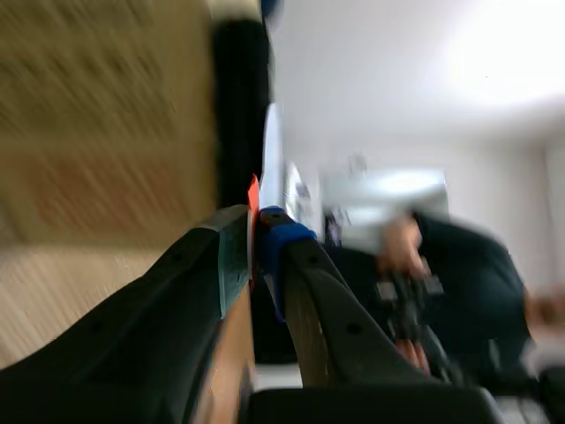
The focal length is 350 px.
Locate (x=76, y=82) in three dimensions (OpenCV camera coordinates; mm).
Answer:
(-71, -42, 114)

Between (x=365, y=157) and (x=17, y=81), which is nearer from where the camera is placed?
(x=17, y=81)

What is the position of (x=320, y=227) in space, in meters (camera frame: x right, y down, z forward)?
(0.233, 0.128, 2.538)

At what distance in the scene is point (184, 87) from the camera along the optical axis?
0.11 m

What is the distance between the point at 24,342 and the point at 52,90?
134 mm

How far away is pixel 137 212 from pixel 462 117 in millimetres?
2291

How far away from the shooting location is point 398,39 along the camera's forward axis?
1425 mm

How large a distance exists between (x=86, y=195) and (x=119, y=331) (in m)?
0.10

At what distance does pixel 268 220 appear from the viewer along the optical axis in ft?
0.38

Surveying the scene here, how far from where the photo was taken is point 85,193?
138 millimetres

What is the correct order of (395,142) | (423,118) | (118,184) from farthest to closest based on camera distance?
(395,142)
(423,118)
(118,184)

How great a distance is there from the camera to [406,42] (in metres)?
1.45

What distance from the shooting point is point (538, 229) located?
232.6cm

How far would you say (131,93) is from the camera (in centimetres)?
11.4

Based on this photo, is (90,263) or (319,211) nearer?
(90,263)

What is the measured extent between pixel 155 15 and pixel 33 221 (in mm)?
108

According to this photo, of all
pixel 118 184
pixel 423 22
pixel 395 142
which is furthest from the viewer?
pixel 395 142

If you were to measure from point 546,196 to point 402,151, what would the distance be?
100.9 cm

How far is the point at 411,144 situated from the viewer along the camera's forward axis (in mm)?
2494

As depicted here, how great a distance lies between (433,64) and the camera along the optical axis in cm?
158.0

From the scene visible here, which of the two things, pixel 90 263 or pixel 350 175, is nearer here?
pixel 90 263

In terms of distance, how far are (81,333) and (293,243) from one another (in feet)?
0.19

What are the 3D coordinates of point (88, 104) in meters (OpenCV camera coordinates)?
(-0.069, -0.036, 0.117)
